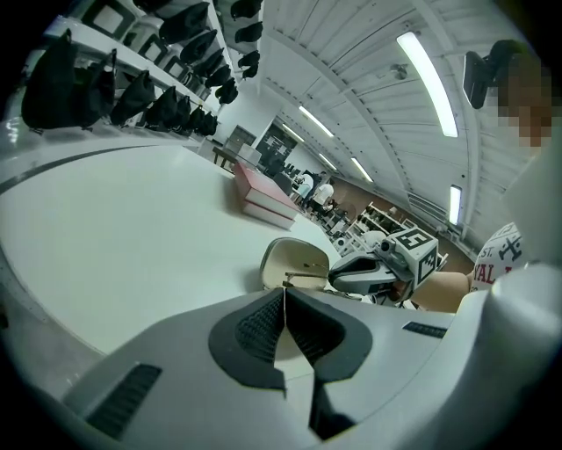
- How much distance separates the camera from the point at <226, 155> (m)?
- about 1.534 meters
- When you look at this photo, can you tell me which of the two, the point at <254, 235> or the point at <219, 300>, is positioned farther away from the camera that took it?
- the point at <254, 235>
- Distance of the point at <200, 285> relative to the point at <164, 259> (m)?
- about 0.049 meters
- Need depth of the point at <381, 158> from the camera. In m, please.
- about 2.905 meters
